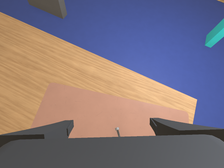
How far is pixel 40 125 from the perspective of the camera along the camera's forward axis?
41.8 cm

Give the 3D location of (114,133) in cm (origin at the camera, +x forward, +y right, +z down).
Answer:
(43.1, 0.6, 15.3)

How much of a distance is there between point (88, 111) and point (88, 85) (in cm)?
9.5

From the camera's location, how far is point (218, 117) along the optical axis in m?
1.246

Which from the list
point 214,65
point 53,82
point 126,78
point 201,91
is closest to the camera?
point 53,82

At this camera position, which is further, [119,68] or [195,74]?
[195,74]

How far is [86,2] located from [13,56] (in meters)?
1.443

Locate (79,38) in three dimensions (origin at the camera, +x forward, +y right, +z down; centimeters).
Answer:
(143.1, -33.3, -47.3)

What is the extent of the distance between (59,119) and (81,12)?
1485mm

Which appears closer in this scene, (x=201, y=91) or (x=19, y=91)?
(x=19, y=91)

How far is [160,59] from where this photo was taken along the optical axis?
1.435 meters

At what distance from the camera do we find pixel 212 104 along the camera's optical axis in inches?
50.72

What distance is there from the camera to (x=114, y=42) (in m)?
1.459

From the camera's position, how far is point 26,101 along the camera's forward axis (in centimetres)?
44.2

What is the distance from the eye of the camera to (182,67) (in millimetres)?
1422

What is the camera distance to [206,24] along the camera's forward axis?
68.20 inches

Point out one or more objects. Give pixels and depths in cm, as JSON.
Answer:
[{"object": "bolt", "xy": [117, 131], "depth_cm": 42.6}]

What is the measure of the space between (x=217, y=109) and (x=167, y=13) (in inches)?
48.39
